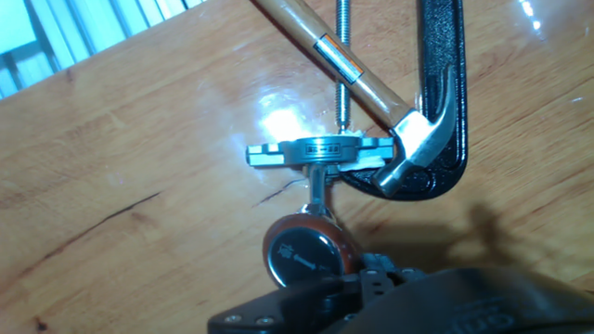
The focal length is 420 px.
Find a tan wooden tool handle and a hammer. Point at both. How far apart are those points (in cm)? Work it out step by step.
Tan wooden tool handle: at (343, 60), depth ~ 40.9 cm
Hammer: at (421, 134), depth ~ 40.6 cm
Offset across the image ~ 10.4 cm
Depth offset = 40.9 - 40.6 = 0.3 cm
Distance = sqrt(offset across the image**2 + depth offset**2) = sqrt(10.4**2 + 0.3**2) = 10.4 cm
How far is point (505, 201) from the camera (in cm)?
45.1
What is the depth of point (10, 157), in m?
0.464
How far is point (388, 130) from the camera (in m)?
0.453
